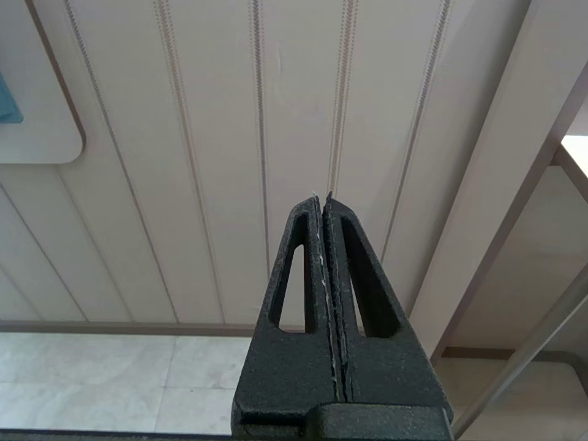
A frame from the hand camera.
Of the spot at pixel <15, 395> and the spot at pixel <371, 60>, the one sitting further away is the spot at pixel <15, 395>.
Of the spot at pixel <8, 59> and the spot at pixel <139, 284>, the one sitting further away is the spot at pixel <139, 284>.
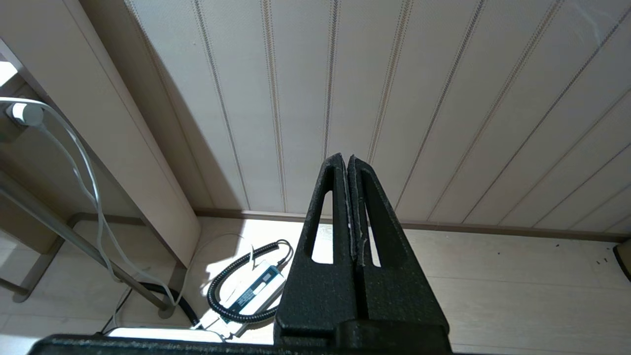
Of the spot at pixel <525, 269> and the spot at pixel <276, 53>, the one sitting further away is the spot at pixel <525, 269>.
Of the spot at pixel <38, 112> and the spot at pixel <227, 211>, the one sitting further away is the spot at pixel <227, 211>.
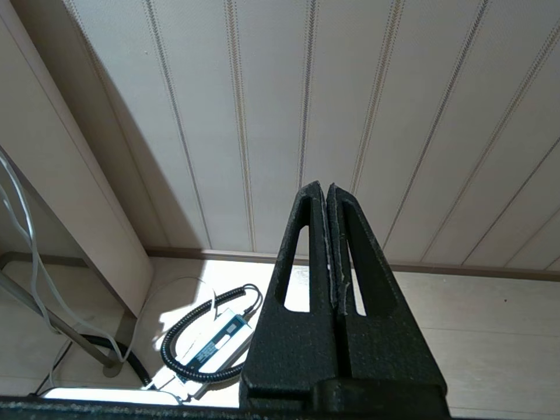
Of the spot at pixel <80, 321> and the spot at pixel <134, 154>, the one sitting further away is the spot at pixel <80, 321>.
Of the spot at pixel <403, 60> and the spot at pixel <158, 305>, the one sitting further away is the spot at pixel <158, 305>.
